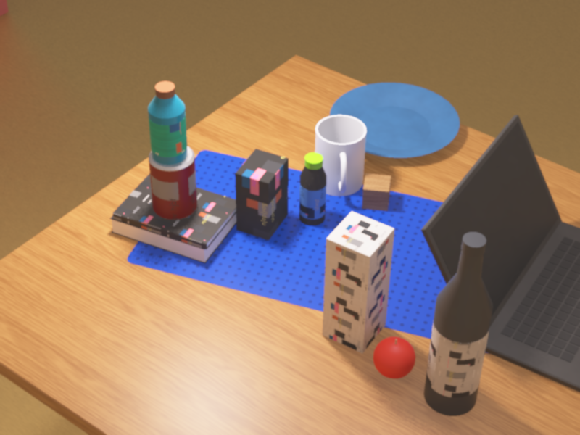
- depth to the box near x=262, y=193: 1.8 meters
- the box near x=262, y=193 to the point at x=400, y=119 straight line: 0.4 meters
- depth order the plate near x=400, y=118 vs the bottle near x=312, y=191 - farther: the plate
